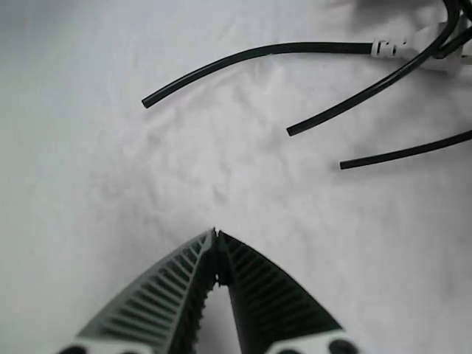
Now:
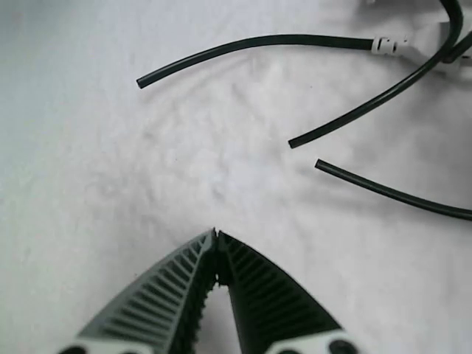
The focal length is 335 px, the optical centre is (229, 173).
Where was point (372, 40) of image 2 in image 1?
[371, 44]
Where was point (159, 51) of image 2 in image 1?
[164, 57]
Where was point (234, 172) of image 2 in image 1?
[236, 173]
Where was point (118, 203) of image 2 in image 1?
[121, 204]
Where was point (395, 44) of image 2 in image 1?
[395, 47]
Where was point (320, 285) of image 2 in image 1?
[321, 284]
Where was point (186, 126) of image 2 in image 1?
[190, 129]
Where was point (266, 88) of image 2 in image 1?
[268, 92]
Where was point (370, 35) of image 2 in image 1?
[369, 39]
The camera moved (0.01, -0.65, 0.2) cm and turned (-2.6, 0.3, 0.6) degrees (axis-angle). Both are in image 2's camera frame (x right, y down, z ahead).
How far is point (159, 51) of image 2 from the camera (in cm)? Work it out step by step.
In image 1: (164, 57)
Lens distortion: small
Without the rotation = (164, 57) rotated by (2.6, -0.3, -0.6) degrees = (160, 40)
Parallax in y = 40 − 51 = -11 px
Pixels from centre = 40 − 173 = -133 px
Depth = (focal length × move down − pixels from centre × move ahead) / parallax = (335 × (-0.65) − (-133) × 0.2) / (-11) = (-217.75 − (-26.6)) / (-11) = -191.15 / (-11) = 17.4 cm
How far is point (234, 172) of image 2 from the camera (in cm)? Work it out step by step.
In image 1: (236, 173)
Lens distortion: small
Without the rotation = (236, 173) rotated by (2.6, -0.3, -0.6) degrees = (234, 158)
Parallax in y = 158 − 172 = -14 px
Pixels from centre = 158 − 173 = -15 px
Depth = (focal length × move down − pixels from centre × move ahead) / parallax = (335 × (-0.65) − (-15) × 0.2) / (-14) = (-217.75 − (-3)) / (-14) = -214.75 / (-14) = 15.3 cm
